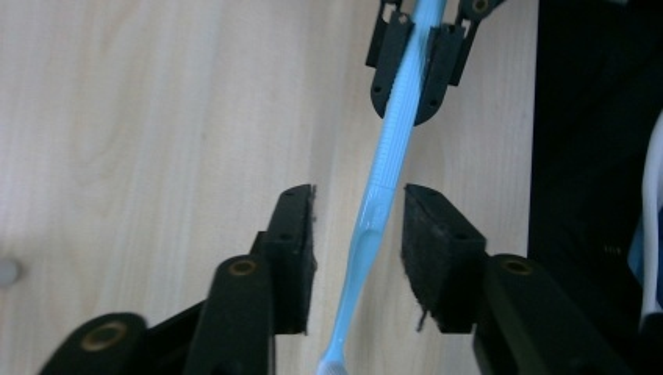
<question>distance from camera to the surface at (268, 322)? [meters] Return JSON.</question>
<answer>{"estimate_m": 0.054}</answer>
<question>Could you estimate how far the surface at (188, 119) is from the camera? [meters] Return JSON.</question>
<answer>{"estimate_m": 0.199}</answer>
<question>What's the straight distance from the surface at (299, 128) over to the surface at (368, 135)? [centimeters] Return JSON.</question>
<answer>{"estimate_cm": 4.0}</answer>
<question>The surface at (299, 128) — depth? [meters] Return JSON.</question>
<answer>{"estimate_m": 0.196}</answer>
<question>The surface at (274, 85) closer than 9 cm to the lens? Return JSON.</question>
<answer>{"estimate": false}</answer>
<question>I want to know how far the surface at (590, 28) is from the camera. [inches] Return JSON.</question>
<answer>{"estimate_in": 9.4}</answer>
